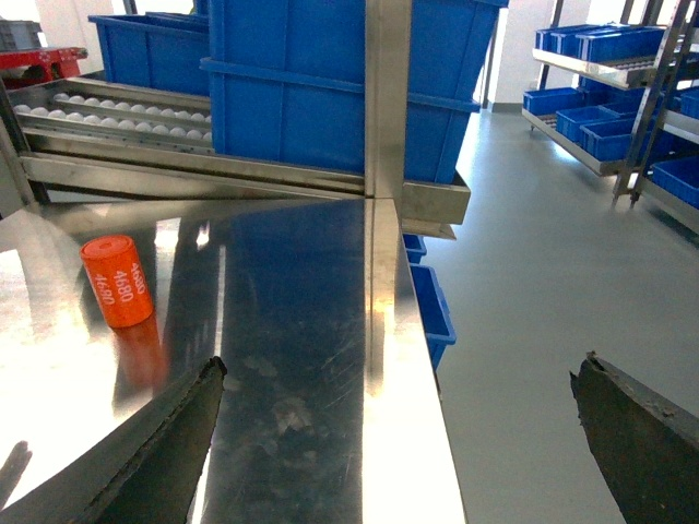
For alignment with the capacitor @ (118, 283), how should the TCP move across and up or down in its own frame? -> Left 244 mm; down 149 mm.
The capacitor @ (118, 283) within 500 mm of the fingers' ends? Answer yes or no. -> Yes.
